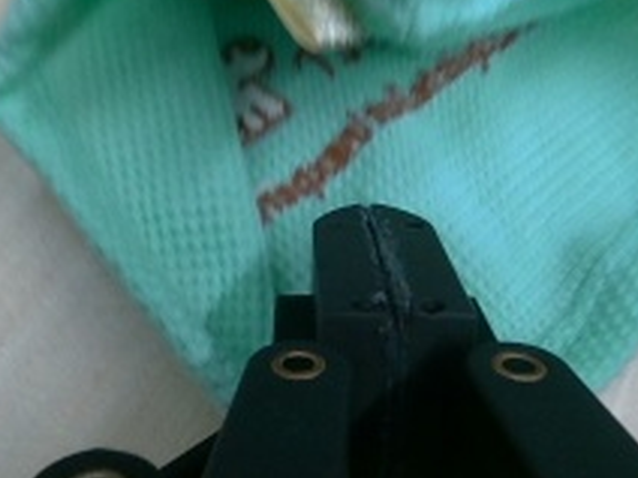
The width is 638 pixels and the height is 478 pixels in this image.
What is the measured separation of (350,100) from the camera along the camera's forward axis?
112 millimetres

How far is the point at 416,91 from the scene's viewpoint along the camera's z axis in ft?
0.37

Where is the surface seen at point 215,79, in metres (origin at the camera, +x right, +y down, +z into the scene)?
(-0.017, -0.026, 0.106)

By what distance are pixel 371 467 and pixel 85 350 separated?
0.06m

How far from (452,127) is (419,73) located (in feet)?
0.04

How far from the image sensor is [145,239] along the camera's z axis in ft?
0.32

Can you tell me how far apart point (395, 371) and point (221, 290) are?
0.03 m

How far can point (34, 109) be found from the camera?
96 mm

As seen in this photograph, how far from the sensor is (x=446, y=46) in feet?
0.38

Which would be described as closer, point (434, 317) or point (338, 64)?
point (434, 317)

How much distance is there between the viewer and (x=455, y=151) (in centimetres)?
11.2

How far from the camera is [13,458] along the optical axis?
4.14 inches

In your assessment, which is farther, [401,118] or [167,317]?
[401,118]

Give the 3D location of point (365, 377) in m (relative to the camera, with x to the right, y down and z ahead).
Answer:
(0.005, 0.016, 0.078)

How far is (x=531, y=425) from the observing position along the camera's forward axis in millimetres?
62

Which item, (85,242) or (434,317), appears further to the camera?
(85,242)

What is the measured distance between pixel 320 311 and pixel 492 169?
4.9 cm
